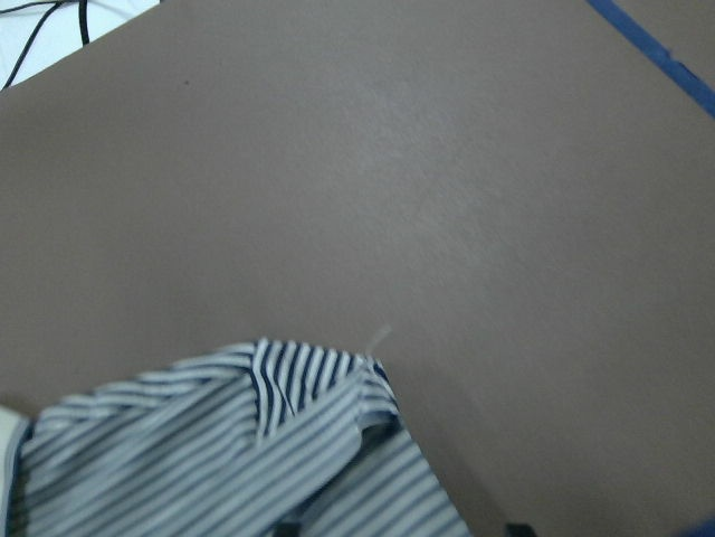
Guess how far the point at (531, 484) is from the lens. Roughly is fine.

20 cm

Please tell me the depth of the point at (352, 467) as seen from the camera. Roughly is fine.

20 cm

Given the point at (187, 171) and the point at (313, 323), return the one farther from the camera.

the point at (187, 171)

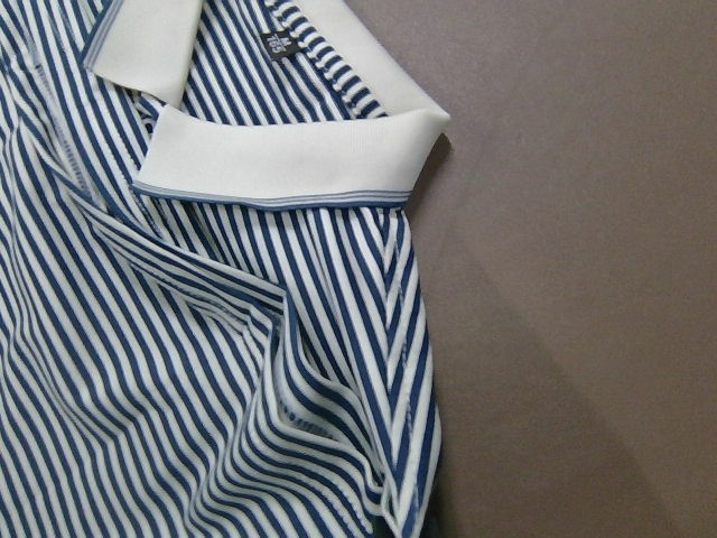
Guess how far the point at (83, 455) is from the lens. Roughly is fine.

22 cm

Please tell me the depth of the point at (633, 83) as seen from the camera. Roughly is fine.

21 cm

